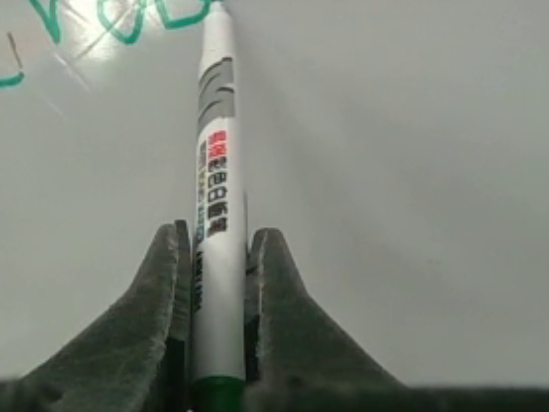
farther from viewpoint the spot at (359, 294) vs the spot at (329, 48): the spot at (359, 294)
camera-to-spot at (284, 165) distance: 0.243 m
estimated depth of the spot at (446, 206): 0.249 m
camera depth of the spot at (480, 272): 0.263 m
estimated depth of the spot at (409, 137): 0.236 m
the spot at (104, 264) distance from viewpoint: 0.268 m
